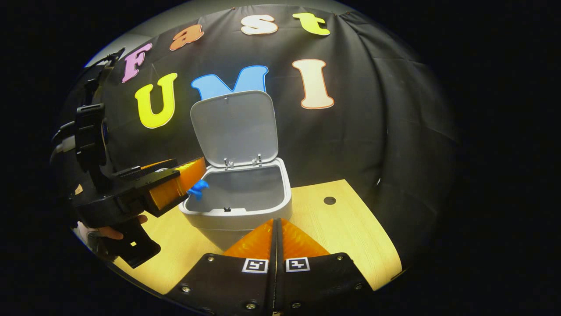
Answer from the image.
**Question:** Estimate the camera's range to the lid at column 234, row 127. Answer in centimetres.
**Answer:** 31 centimetres

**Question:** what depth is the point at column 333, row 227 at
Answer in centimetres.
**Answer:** 42 centimetres

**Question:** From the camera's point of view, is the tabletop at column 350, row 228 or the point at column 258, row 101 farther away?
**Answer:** the tabletop at column 350, row 228

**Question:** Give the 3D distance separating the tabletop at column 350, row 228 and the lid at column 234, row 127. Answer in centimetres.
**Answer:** 51 centimetres

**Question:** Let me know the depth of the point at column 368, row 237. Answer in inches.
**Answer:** 13 inches

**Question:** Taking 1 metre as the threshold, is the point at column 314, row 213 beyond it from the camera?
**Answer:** nope

